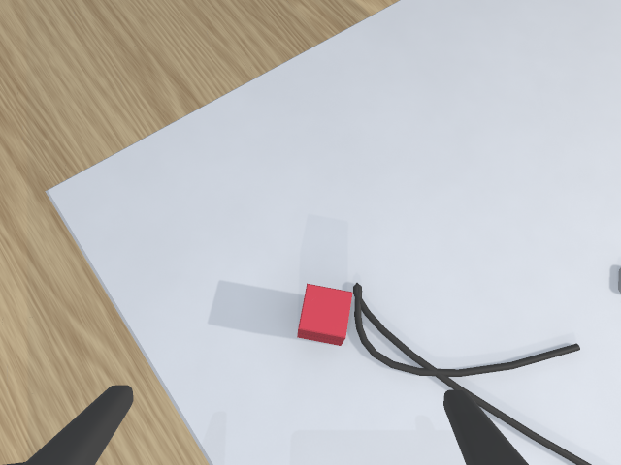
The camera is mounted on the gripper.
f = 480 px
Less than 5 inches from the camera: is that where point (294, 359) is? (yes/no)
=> no
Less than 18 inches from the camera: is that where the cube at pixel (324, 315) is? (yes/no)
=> yes
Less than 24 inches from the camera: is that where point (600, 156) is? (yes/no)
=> yes
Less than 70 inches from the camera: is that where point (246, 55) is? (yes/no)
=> yes
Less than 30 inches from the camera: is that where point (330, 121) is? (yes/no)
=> yes
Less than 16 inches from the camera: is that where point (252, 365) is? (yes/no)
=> yes
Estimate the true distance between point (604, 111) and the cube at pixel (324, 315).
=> 10.7 inches
